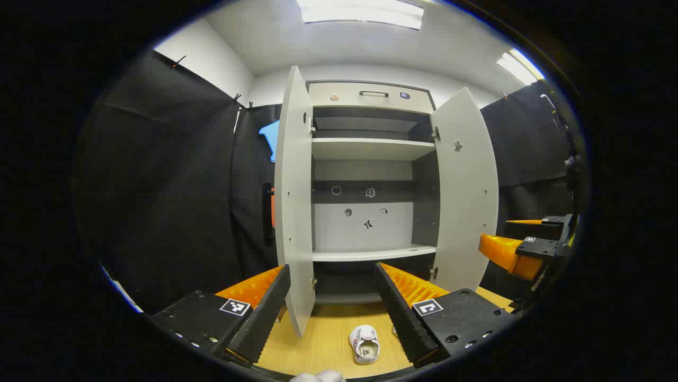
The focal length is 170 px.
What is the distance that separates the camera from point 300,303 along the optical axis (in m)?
0.302

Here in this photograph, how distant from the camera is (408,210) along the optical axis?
2.582 feet

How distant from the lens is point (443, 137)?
489 millimetres

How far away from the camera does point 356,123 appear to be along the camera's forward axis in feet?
2.283

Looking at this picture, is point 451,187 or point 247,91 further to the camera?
point 247,91

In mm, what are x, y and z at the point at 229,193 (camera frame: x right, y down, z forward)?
(-671, 2, 896)

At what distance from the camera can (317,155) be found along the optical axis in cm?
70.6

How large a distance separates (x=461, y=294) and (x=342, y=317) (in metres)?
0.647

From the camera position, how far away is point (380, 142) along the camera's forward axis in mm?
552

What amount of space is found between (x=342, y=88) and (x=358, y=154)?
327mm

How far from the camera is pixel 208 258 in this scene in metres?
0.651

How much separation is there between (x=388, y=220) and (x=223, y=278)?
1015mm

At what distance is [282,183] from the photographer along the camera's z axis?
0.266 meters

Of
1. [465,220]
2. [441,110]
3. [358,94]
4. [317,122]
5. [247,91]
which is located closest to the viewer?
[465,220]

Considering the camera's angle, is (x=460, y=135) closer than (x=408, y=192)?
Yes

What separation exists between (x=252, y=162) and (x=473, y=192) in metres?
1.115

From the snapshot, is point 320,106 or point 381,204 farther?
point 381,204

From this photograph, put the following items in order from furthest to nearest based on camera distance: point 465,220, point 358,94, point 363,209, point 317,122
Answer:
point 363,209 → point 317,122 → point 358,94 → point 465,220

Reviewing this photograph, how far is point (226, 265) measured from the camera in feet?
2.522

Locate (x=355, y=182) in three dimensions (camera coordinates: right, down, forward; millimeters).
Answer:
(80, -57, 786)

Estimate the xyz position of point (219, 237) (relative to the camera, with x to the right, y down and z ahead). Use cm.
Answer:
(-67.4, 28.3, 76.3)

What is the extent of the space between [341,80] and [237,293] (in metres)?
0.767

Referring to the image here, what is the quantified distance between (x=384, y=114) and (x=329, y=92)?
0.789 feet
